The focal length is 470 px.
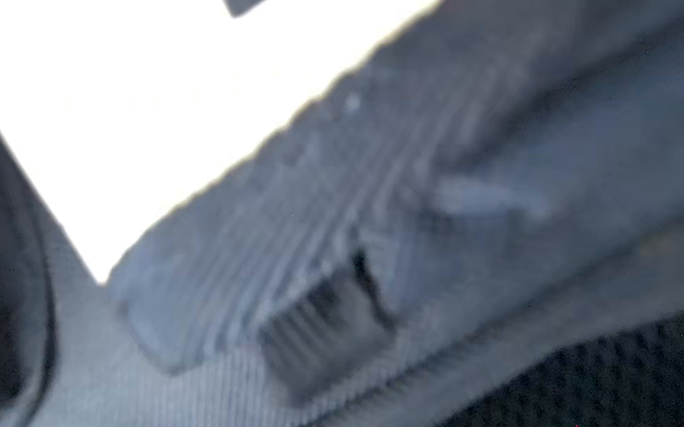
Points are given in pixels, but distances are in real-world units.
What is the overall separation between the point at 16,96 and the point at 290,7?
0.131ft

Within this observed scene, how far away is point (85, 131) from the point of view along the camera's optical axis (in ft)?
0.21

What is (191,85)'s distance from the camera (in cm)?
6.2

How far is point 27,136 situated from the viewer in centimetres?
6.4

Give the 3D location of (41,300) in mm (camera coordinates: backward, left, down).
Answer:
(-66, 43, 12)

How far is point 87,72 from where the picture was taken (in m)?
0.06

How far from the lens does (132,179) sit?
63 millimetres

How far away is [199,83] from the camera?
6.2cm

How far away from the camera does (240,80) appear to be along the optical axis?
0.06 m

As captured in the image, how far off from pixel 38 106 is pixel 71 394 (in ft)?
0.13

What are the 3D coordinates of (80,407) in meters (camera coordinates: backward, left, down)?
(-0.071, 0.041, 0.029)

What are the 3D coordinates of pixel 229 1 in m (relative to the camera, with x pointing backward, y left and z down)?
(-0.061, 0.014, -0.025)

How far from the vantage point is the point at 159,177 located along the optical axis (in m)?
0.06

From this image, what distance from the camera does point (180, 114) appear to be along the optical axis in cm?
6.2
